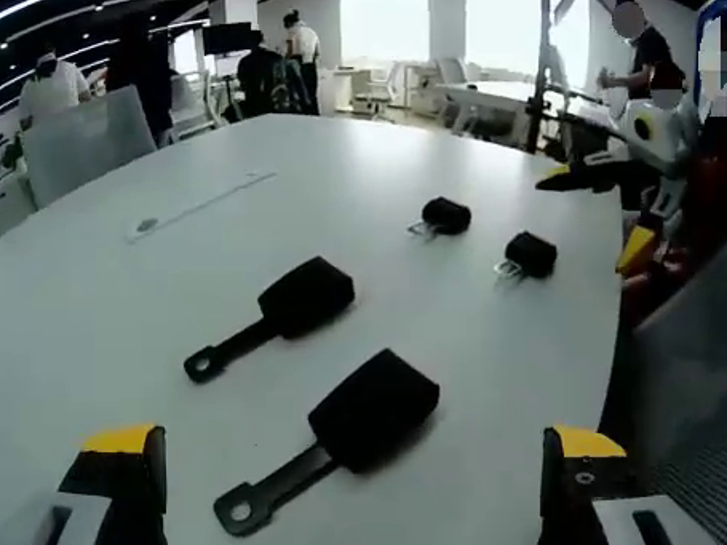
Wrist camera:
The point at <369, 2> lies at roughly 375.2 cm from the camera.
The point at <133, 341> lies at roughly 24.9 cm from the camera.
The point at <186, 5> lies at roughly 374.8 cm from the camera.
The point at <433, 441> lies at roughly 19.4 cm from the camera.
